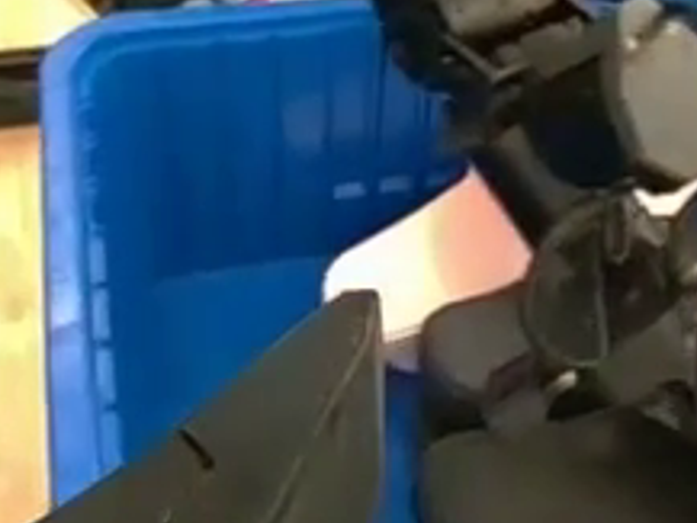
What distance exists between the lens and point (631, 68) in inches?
15.21

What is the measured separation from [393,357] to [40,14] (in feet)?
1.620

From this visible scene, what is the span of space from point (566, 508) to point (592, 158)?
0.203m

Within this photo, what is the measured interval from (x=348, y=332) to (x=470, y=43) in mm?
363

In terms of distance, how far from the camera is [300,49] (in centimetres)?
62.8

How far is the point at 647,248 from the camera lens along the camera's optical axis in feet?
1.407

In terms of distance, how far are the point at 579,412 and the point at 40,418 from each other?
12.82 inches

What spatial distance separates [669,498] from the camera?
1.759 ft

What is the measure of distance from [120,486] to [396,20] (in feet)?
1.386

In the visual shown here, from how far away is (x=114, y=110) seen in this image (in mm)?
608

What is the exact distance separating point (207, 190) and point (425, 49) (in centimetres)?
26.0

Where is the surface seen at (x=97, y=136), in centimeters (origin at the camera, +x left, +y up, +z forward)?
(13.3, 6.9, 57.8)

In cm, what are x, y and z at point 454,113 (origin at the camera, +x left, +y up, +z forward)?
(-4.9, 6.8, 47.5)

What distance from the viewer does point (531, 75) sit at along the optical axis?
0.429 meters

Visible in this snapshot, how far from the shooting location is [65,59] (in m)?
0.578

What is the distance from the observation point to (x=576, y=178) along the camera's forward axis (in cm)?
44.0

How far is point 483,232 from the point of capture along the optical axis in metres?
0.651

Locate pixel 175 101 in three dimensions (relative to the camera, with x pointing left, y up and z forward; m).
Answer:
(0.101, 0.097, 0.632)
